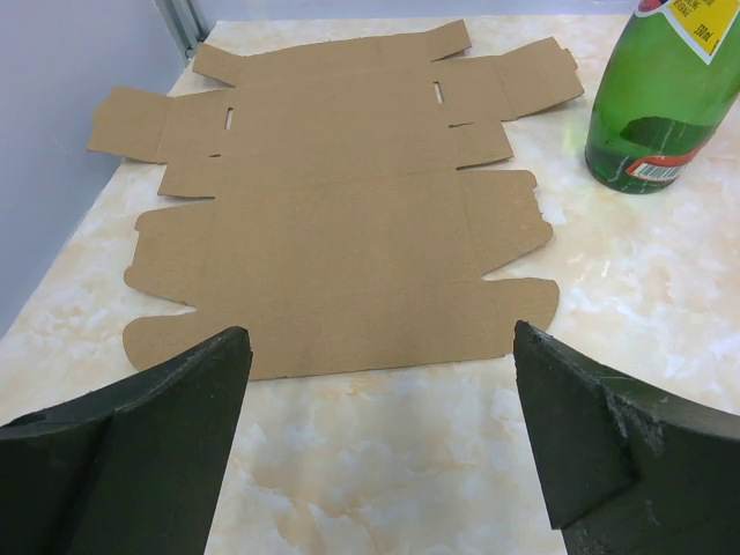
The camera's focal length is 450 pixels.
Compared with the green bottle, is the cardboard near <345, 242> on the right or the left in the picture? left
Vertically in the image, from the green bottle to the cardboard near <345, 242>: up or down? down
